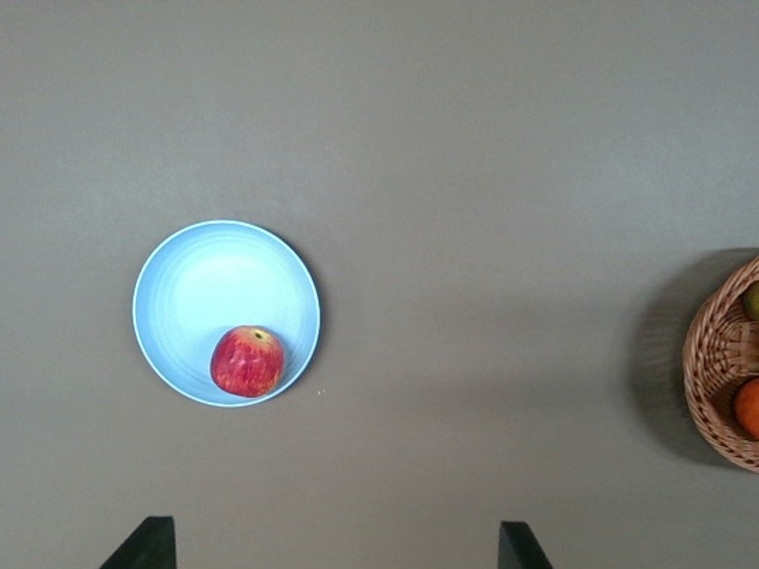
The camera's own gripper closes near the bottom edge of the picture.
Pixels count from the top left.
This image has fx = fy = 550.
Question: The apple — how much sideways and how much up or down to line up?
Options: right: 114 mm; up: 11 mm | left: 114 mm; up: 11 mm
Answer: left: 114 mm; up: 11 mm

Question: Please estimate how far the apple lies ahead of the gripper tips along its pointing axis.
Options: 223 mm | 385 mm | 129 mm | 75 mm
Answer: 385 mm

